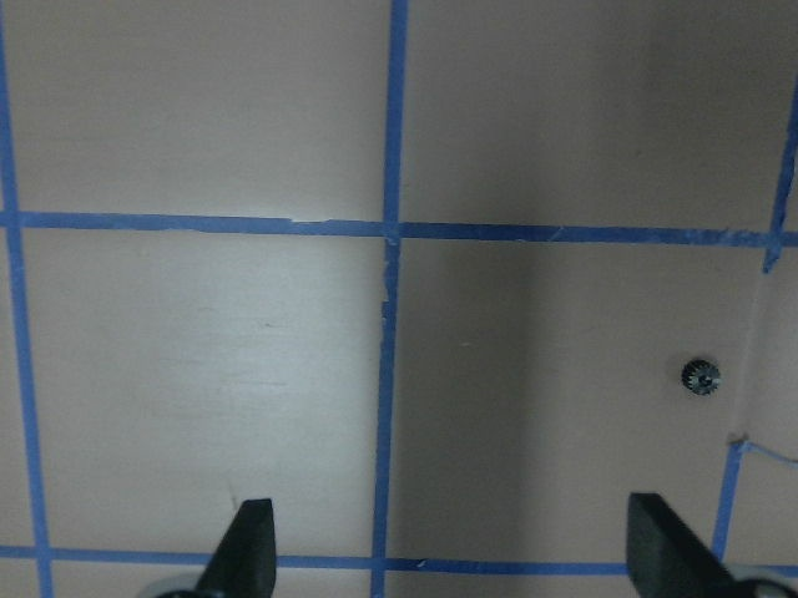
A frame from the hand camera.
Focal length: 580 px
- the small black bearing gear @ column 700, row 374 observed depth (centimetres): 38
